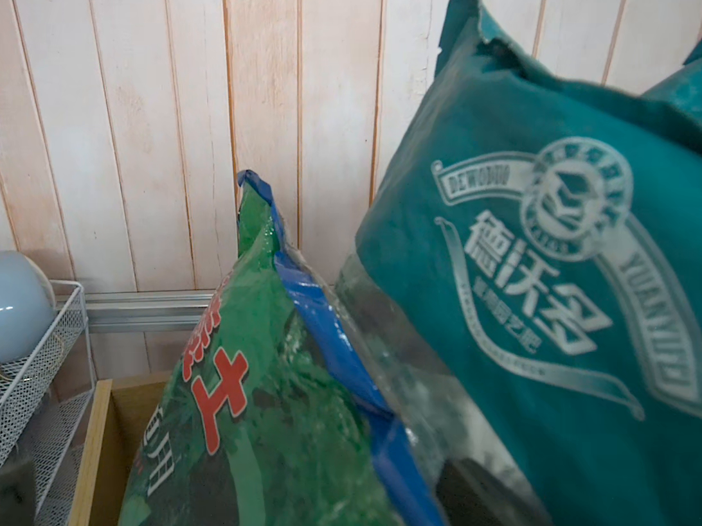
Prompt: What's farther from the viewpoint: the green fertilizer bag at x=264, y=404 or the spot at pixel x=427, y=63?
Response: The spot at pixel x=427, y=63 sits farther back.

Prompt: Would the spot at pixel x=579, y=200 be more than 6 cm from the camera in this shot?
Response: Yes.

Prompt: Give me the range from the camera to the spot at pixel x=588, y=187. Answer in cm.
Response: It's about 10.2 cm away.

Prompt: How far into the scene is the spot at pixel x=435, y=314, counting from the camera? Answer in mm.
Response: About 133 mm.

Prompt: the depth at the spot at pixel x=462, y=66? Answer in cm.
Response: The spot at pixel x=462, y=66 sits about 13.7 cm away.

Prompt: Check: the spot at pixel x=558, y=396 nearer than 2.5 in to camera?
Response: No.

